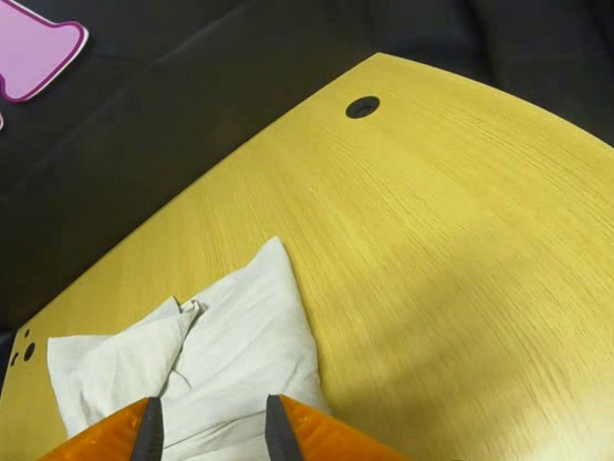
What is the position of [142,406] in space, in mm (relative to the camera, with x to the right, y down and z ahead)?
(-65, 86, 122)

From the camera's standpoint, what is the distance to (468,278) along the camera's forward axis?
0.878 feet

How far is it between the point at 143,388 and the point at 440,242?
0.312 metres

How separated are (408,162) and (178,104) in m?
0.369

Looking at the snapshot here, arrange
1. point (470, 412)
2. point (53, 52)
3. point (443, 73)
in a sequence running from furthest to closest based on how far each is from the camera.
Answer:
point (443, 73) → point (53, 52) → point (470, 412)

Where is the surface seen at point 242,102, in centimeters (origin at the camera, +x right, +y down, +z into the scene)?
(-9.9, -25.3, 57.3)

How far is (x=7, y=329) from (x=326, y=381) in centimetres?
78.7

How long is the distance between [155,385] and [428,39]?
2.605 ft

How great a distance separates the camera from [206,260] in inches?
18.04

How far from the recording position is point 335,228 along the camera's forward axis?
381 mm

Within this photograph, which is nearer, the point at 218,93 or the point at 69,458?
the point at 69,458

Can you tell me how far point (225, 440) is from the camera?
222 mm

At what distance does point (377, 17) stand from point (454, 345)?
0.674 m

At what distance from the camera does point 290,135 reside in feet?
1.865

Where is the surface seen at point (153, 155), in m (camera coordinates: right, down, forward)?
(-0.253, -0.148, 0.545)

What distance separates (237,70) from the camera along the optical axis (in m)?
0.529

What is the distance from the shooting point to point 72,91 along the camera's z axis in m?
0.401

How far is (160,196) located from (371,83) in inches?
17.40

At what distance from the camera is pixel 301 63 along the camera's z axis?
0.581m

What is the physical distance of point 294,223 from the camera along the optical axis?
42.2 centimetres

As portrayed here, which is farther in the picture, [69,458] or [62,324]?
[62,324]

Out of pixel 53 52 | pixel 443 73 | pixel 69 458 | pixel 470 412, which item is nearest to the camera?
pixel 69 458

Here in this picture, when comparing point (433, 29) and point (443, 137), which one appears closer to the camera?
point (443, 137)
